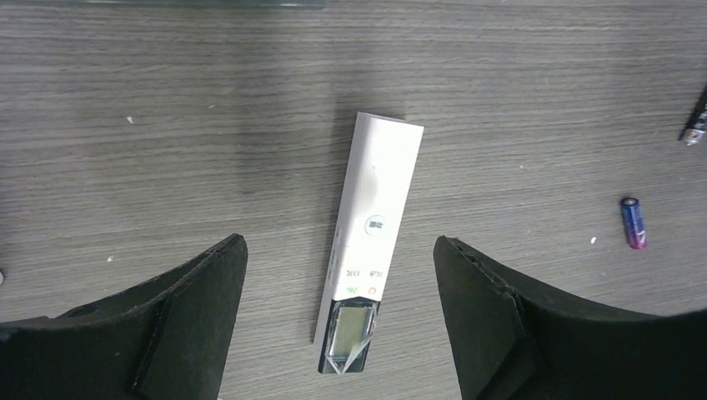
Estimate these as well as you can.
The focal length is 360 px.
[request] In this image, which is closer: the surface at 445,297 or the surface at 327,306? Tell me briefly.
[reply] That would be the surface at 445,297.
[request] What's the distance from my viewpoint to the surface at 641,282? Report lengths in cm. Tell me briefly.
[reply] It's about 30 centimeters away.
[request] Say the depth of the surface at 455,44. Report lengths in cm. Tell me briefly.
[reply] That's 19 centimeters.
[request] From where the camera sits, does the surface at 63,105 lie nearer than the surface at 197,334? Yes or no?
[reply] No.
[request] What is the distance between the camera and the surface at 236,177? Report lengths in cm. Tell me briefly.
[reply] 19 centimeters, roughly.
